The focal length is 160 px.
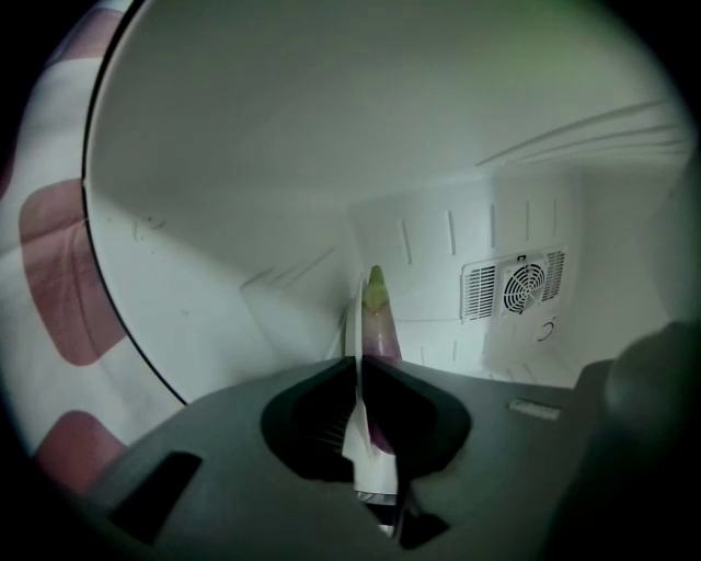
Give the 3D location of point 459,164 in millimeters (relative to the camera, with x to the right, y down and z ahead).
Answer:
(121, -130, 146)

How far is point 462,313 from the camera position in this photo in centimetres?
21.8

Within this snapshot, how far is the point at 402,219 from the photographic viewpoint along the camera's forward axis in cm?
18.6

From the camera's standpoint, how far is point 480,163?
0.139m

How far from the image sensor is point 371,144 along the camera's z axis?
0.520ft

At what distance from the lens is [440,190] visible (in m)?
0.164

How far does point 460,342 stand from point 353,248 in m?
0.234

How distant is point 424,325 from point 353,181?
0.740 ft

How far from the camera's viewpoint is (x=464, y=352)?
24.5 cm

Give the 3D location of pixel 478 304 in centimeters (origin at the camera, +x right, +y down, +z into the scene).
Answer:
(18.4, 3.6, 20.7)

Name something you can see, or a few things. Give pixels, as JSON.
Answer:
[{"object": "eggplant", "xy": [379, 317]}, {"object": "fridge", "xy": [329, 110]}, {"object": "white plate", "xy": [353, 329]}]

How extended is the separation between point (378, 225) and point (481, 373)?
33.9cm

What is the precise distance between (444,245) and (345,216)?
127 mm

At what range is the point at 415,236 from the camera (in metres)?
0.191

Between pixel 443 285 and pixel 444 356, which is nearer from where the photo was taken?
pixel 443 285

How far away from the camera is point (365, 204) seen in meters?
0.186

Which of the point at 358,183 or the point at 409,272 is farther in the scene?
the point at 409,272

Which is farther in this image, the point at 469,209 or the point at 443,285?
the point at 443,285
